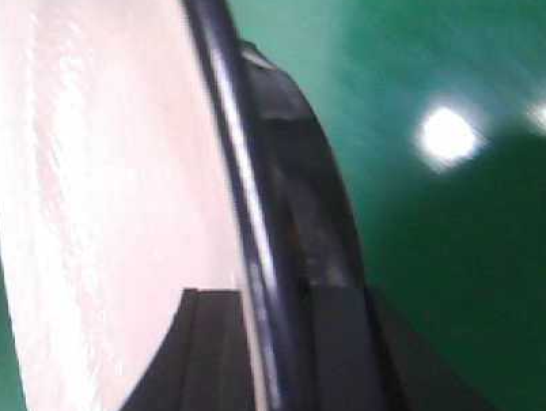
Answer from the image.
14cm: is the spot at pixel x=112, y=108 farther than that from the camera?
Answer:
Yep
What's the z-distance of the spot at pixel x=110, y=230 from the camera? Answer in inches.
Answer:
8.2
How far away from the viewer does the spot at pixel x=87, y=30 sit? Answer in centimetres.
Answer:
18.6
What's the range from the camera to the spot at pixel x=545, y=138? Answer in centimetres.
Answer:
26.4
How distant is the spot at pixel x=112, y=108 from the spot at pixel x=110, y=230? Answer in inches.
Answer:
1.6
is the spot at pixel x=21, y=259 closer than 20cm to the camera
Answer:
Nope
